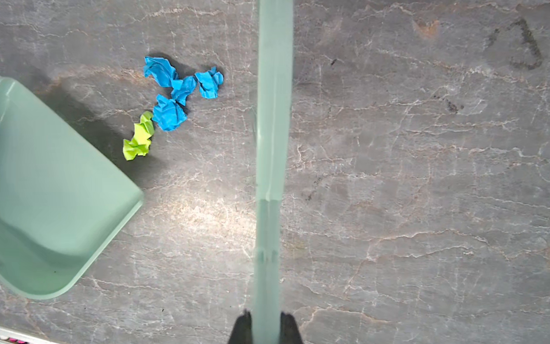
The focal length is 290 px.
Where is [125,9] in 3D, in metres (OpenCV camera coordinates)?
(-0.122, -0.125, 0.233)

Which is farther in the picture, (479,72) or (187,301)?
(187,301)

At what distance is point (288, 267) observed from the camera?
11.90 inches

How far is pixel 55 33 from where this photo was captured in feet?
0.778

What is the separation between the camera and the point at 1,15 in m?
0.232

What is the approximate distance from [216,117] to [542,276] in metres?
0.351

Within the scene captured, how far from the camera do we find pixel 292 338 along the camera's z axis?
8.3cm

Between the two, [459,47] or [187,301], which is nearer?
[459,47]

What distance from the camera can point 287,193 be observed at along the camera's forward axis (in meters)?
0.279

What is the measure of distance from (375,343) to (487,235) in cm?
15.5

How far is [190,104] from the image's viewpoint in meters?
0.255

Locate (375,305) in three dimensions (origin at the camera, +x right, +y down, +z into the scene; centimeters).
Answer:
(10.4, 13.0, 31.6)

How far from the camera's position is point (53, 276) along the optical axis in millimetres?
255

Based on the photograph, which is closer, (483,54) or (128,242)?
(483,54)

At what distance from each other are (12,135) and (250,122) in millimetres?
205

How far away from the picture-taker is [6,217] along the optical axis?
259mm

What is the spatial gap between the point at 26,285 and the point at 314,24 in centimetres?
31.6
